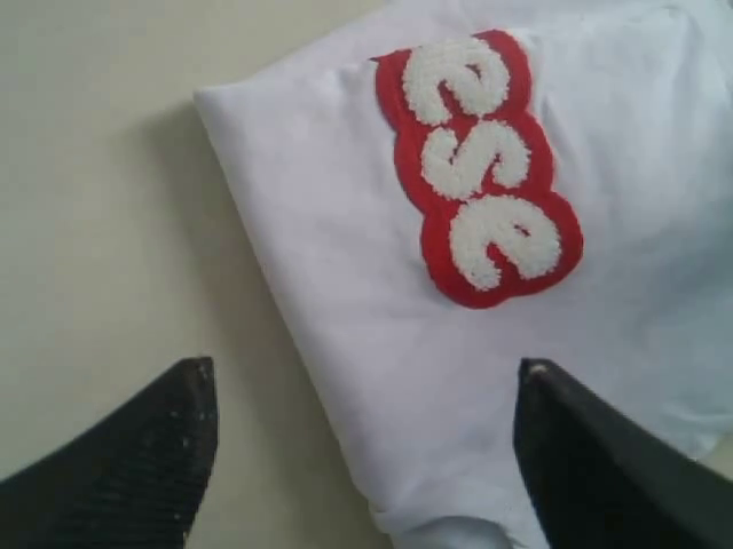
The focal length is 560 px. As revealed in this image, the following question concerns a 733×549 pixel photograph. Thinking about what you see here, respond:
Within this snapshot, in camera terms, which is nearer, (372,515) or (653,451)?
(653,451)

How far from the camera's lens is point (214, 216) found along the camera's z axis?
0.856ft

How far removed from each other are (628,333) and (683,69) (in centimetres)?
12.3

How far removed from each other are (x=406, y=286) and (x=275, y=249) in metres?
0.05

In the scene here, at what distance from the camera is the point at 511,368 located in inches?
9.18

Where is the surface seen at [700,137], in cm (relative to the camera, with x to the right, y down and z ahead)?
(15.2, -5.0, 25.8)

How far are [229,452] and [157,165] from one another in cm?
13.3

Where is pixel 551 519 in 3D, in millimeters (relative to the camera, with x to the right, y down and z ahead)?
(33, 48, 102)

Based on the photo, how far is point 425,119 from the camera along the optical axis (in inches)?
8.51

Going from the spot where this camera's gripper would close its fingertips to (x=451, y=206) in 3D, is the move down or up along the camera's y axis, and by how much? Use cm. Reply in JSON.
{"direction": "up", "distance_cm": 4.9}

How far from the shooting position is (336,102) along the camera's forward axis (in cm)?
21.4

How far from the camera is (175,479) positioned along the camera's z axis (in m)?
0.10

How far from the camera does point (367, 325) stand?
219mm

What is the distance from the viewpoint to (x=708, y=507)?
6.7 cm

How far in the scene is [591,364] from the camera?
24.1 cm

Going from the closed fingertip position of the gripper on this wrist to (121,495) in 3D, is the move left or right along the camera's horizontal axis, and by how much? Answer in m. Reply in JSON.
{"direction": "left", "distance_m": 0.034}

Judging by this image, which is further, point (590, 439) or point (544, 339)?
point (544, 339)

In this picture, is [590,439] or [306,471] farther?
[306,471]

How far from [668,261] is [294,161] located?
171 millimetres

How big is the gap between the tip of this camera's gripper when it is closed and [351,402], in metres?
0.10

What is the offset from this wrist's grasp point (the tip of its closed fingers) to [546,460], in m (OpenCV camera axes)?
(0.031, 0.006, -0.017)

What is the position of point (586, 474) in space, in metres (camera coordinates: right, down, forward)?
(0.034, 0.035, 0.088)

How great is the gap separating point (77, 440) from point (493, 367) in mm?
177

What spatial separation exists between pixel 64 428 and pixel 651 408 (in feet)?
0.82

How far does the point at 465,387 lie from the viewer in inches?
8.97
